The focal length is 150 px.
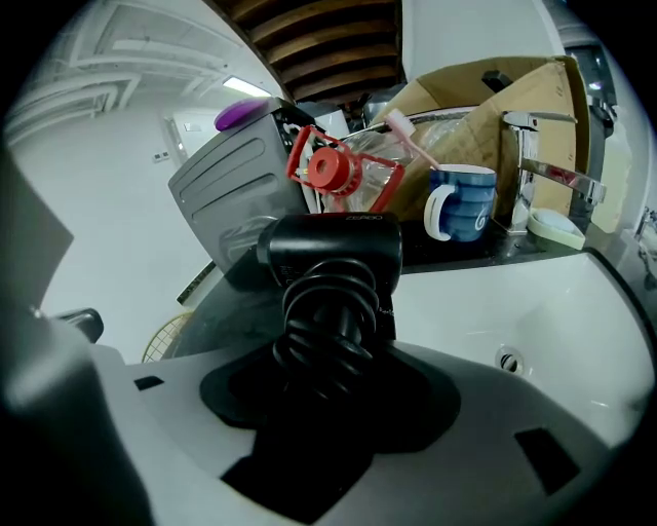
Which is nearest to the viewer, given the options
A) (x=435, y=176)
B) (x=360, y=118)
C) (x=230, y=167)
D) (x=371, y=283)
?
(x=371, y=283)

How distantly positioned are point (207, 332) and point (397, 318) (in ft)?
0.72

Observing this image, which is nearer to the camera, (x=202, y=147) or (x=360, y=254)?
(x=360, y=254)

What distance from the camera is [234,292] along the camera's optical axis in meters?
0.21

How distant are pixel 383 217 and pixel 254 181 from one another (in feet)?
1.26

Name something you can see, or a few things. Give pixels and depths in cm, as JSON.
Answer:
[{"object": "hair dryer", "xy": [334, 248], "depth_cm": 11.1}]

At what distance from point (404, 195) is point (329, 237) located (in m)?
0.16

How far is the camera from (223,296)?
210 mm

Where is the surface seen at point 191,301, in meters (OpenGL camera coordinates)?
(-1.459, -0.430, -1.321)

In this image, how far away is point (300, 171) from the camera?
0.34m

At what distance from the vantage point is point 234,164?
0.34m

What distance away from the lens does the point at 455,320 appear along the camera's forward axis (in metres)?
0.11

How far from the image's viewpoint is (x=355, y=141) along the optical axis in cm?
25.9

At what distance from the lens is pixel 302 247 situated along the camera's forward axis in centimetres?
11.4

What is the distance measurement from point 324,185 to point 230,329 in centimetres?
22.7

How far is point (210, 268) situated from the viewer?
1.72 m

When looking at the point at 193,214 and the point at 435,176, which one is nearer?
the point at 435,176

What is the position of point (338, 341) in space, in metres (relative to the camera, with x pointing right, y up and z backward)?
(0.005, -0.037, -0.067)
